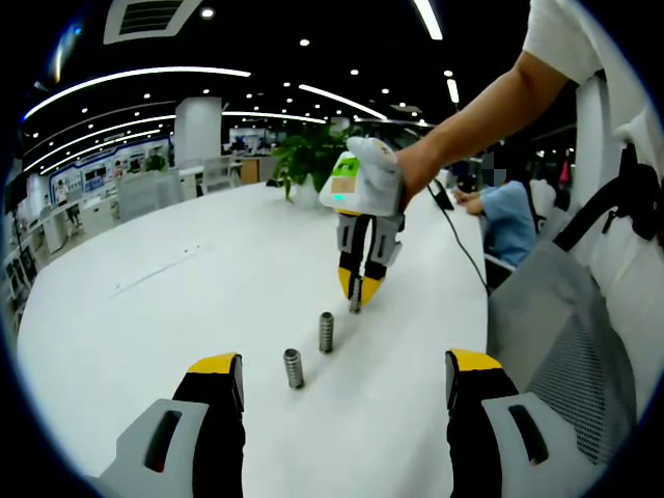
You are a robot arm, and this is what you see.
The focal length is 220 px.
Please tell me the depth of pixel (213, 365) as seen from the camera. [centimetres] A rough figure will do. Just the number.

8

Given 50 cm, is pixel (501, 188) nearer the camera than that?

no

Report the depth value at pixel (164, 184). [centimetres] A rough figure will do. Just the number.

102

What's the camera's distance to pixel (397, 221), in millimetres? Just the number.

240

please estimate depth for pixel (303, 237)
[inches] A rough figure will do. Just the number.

21

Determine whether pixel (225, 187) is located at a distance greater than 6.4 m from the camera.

no

